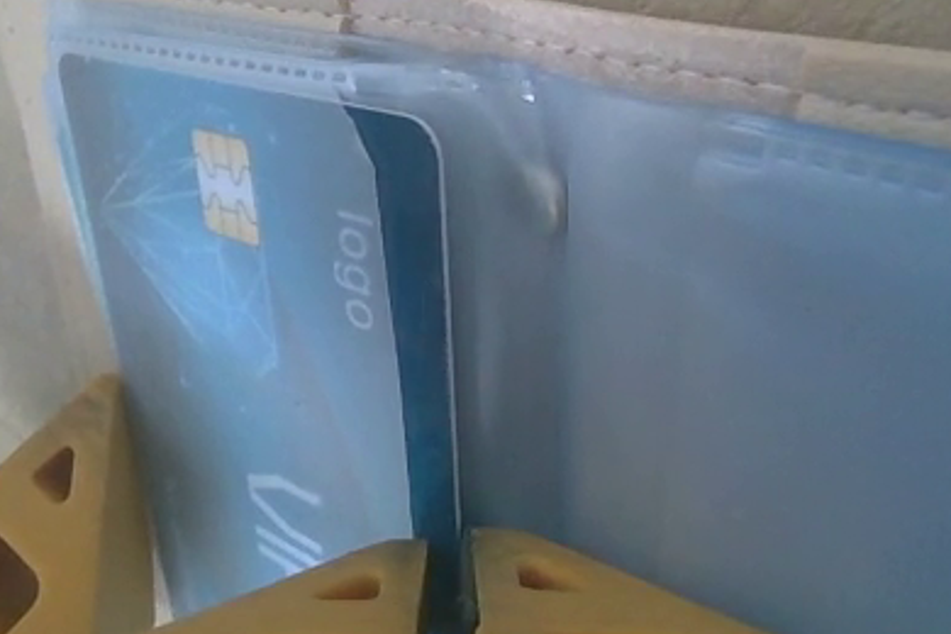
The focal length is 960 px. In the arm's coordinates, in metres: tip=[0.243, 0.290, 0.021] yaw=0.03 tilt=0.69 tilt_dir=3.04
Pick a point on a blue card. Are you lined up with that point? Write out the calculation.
Blue card: pixel (281, 362)
Where the gripper would land if lowered straight down: (515, 523)
Offset right in the image ~ -0.024 m
Offset up in the image ~ 0.016 m
Image right, in the arm's axes = (cos(yaw), sin(yaw)) = (cos(0.03), sin(0.03)) = (1.000, 0.030)
Image up, in the arm's axes = (-sin(yaw), cos(yaw)) = (-0.030, 1.000)
Move = offset right * image right + offset up * image up = -0.024 * (1.000, 0.030) + 0.016 * (-0.030, 1.000) = (-0.024, 0.015) m
Target = tip + move = (0.243, 0.290) + (-0.024, 0.015) = (0.219, 0.305) m
Length of the move = sqrt((-0.024)**2 + 0.015**2) = 0.028 m
Lined up (within 0.02 m)? 0.028 >= 0.02, so no
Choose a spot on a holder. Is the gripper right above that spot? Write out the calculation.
Holder: pixel (647, 57)
Where the gripper would land if lowered straight down: (515, 523)
Offset right in the image ~ 0.013 m
Offset up in the image ~ 0.052 m
Image right, in the arm's axes = (cos(yaw), sin(yaw)) = (cos(0.03), sin(0.03)) = (1.000, 0.030)
Image up, in the arm's axes = (-sin(yaw), cos(yaw)) = (-0.030, 1.000)
Move = offset right * image right + offset up * image up = 0.013 * (1.000, 0.030) + 0.052 * (-0.030, 1.000) = (0.011, 0.052) m
Target = tip + move = (0.243, 0.290) + (0.011, 0.052) = (0.254, 0.342) m
Length of the move = sqrt(0.011**2 + 0.052**2) = 0.053 m
Lined up (within 0.02 m)? 0.053 >= 0.02, so no
